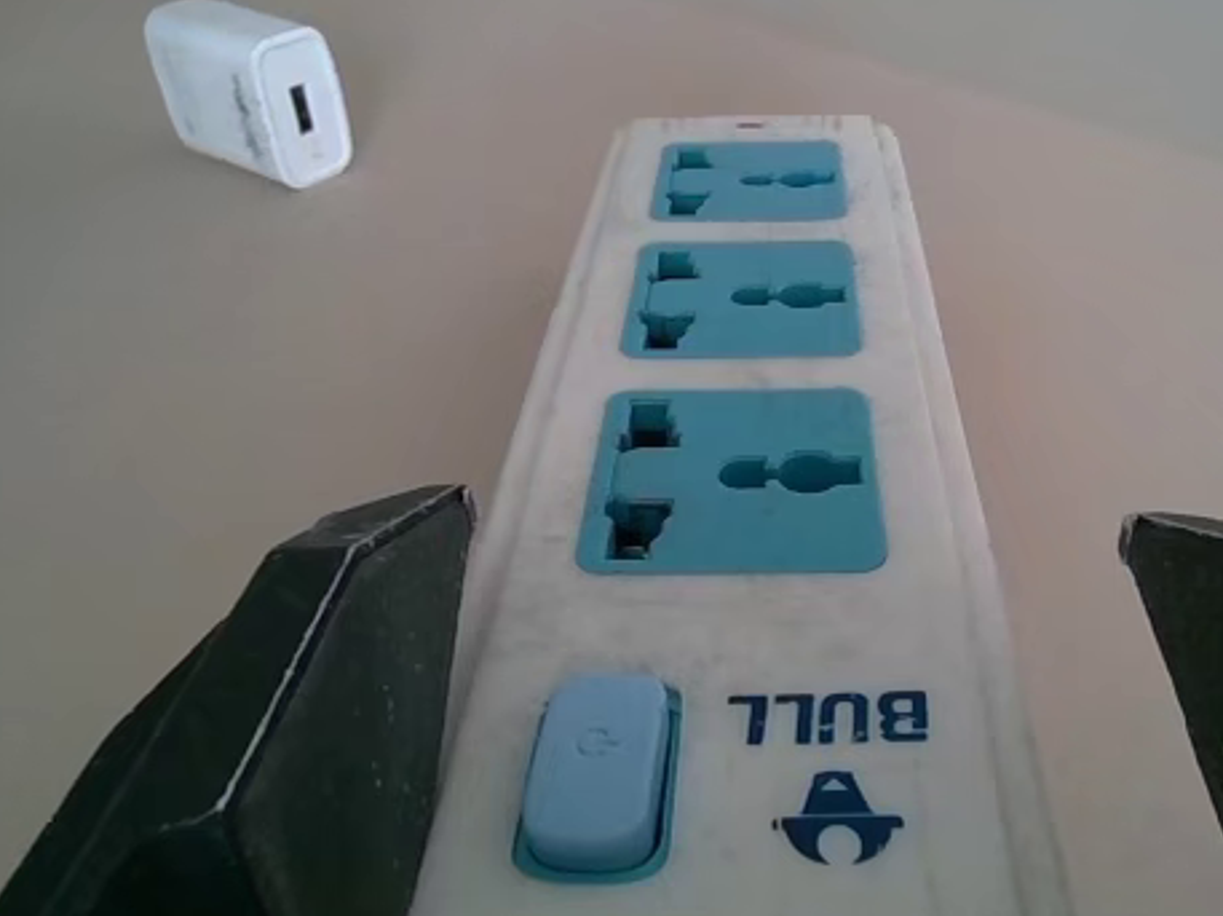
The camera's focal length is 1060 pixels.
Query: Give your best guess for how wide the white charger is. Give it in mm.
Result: Approximately 55 millimeters
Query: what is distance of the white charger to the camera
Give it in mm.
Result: Approximately 267 millimeters
